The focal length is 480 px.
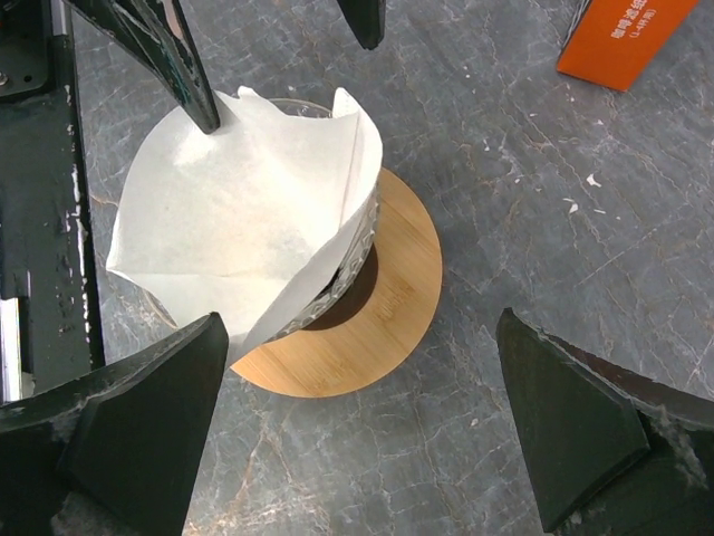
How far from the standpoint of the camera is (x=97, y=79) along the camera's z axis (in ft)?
1.229

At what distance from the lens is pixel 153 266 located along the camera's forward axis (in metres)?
0.164

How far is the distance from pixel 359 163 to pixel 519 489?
23.6cm

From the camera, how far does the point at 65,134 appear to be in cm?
36.3

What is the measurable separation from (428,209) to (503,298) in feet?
0.257

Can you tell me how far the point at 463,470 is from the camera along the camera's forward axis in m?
0.289

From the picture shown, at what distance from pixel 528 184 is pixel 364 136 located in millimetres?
221

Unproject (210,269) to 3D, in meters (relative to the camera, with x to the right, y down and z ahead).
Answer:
(-0.050, 0.001, 0.165)

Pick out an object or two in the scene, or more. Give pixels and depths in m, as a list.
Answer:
- tan wooden collar [386, 313]: 0.221 m

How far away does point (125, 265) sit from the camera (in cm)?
16.7

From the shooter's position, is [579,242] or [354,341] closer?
[354,341]

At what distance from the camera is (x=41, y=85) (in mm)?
365

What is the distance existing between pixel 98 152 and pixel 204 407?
0.300m

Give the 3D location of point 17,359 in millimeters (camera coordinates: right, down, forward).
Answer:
(-226, 60, 322)

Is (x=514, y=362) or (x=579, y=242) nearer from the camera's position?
(x=514, y=362)

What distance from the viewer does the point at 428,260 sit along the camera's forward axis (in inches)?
8.88

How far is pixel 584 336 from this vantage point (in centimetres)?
30.5

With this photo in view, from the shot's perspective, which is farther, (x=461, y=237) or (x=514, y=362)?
(x=461, y=237)
